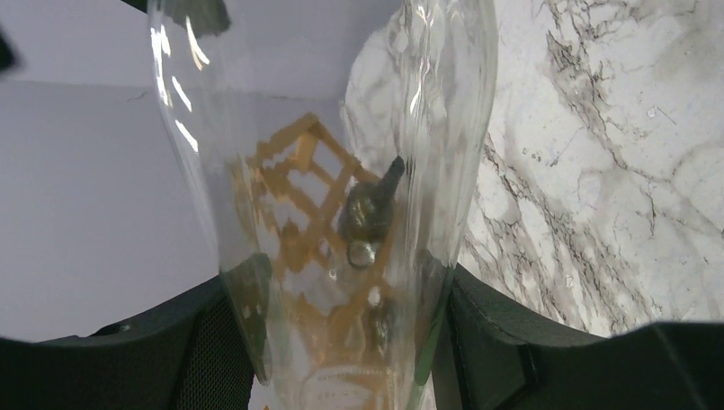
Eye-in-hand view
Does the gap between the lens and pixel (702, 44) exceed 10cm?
Yes
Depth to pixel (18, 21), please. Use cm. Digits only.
60.2
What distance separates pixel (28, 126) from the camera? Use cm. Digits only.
67.4
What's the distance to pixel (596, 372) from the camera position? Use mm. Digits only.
43
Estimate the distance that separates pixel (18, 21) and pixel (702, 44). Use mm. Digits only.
840
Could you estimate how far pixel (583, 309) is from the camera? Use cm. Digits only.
30.4
